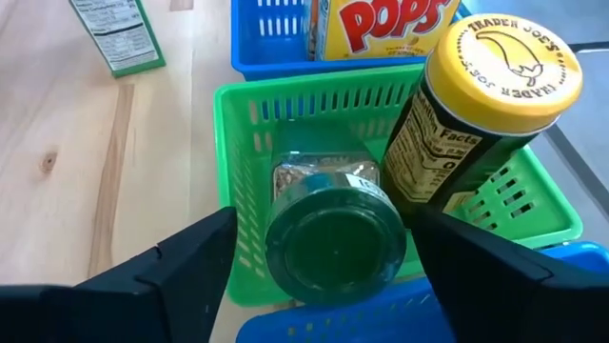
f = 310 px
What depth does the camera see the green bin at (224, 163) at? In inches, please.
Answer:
Around 5.6 in
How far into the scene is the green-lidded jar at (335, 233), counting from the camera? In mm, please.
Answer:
Around 93 mm
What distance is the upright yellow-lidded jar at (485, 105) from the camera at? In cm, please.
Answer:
Around 9.8 cm
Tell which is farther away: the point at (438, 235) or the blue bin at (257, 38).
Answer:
The blue bin at (257, 38)
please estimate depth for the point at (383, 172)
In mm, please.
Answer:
Around 176 mm
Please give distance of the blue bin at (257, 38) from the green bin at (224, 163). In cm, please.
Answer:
Around 16.4 cm
